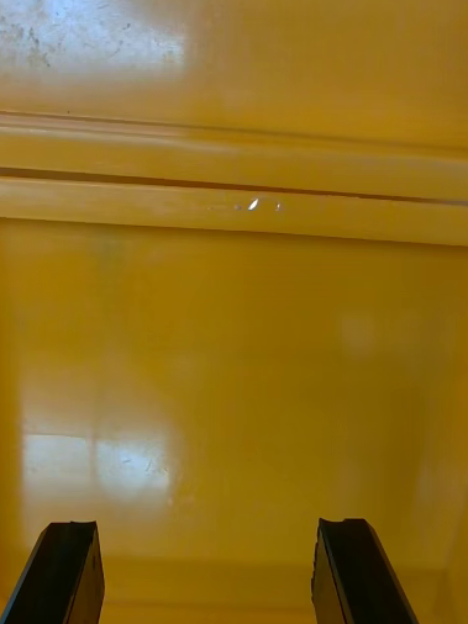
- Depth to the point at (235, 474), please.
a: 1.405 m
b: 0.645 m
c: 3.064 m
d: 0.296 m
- d
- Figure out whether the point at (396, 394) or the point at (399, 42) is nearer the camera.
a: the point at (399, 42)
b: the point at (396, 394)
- a
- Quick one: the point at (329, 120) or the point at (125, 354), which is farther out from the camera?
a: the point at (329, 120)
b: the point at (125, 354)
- b
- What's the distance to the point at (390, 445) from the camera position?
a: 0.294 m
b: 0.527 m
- a
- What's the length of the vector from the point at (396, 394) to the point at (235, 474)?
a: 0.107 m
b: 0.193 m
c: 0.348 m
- a
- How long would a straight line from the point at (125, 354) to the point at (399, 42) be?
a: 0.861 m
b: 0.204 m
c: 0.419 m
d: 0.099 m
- b
